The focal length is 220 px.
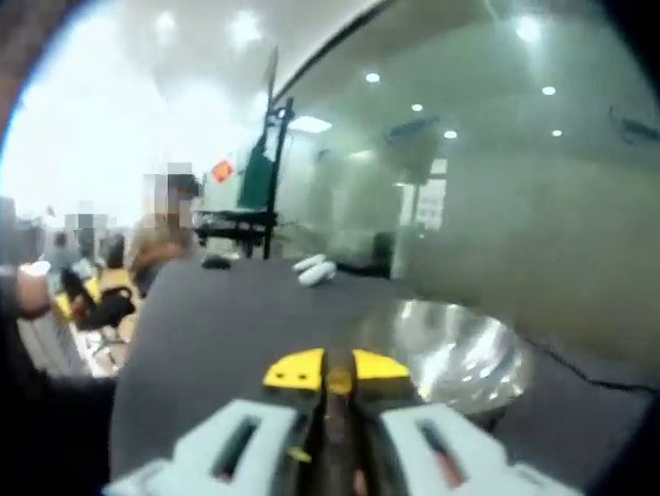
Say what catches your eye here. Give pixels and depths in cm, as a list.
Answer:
- desk (204,342): 25.9 cm
- steel bowl (454,358): 20.7 cm

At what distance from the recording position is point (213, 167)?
265.7cm

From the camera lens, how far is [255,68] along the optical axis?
2104mm

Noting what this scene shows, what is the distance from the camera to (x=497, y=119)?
0.39m

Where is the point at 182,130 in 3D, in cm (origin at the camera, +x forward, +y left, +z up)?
(229.5, 209.3, 165.6)

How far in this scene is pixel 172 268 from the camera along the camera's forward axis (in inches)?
20.75

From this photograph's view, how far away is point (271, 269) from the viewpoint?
693mm

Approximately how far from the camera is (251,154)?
30.78 inches

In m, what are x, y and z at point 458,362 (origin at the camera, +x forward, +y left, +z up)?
(0.201, -0.147, -0.133)

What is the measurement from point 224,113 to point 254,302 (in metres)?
3.04

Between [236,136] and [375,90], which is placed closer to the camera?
[375,90]

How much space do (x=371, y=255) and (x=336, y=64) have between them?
1.26 metres

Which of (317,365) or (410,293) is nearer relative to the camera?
(317,365)

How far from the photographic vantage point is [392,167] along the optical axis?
0.75 metres

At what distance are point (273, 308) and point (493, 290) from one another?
0.53m

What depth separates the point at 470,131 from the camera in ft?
1.56

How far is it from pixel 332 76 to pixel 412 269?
130.2 centimetres

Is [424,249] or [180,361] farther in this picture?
[424,249]
